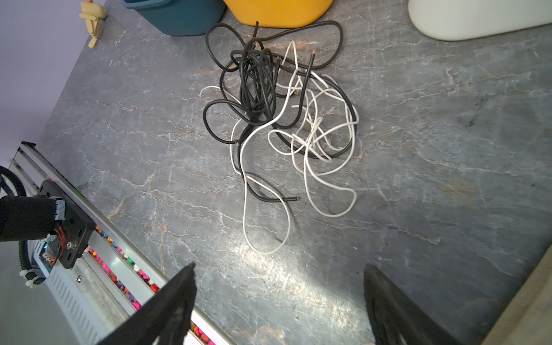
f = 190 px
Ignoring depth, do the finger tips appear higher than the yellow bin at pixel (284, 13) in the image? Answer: No.
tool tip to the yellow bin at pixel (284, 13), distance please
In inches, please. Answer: The Euclidean distance from the gripper fingertips to the yellow bin at pixel (284, 13) is 9.2in.
